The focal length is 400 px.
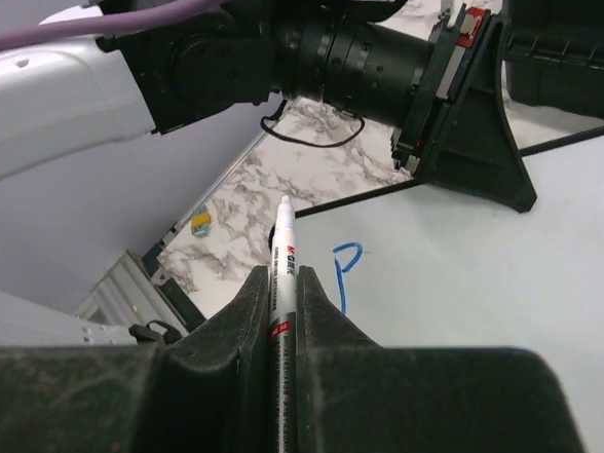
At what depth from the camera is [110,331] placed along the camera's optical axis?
38.9 cm

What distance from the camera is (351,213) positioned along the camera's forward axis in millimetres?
290

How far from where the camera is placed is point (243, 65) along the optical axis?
211 mm

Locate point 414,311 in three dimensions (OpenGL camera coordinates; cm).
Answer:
(8.4, -6.4, -30.1)

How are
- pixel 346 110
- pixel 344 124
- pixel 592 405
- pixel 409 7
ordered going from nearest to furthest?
pixel 346 110, pixel 592 405, pixel 344 124, pixel 409 7

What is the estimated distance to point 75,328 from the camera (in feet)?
1.147

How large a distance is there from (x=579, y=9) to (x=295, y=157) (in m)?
0.396

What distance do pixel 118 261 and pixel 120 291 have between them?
0.060 metres

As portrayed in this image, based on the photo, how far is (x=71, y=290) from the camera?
0.664 meters

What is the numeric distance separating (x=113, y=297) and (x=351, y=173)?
437 millimetres

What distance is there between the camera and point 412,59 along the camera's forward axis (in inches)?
8.86

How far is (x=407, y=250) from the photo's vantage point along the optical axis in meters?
0.289

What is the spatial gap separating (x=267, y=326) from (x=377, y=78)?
181mm

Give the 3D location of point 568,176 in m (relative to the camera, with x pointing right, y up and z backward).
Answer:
(0.169, 0.032, -0.253)

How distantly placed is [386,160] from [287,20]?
1.217ft

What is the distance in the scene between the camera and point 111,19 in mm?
183

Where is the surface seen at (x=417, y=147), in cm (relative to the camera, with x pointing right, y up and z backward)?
(7.1, 4.9, -24.7)

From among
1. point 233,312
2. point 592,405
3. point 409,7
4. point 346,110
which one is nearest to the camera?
point 233,312

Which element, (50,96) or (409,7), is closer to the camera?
(50,96)

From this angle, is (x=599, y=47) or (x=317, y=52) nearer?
(x=317, y=52)

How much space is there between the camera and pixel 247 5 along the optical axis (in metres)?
0.213

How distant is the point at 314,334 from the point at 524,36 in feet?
1.518

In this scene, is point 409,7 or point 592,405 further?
point 409,7
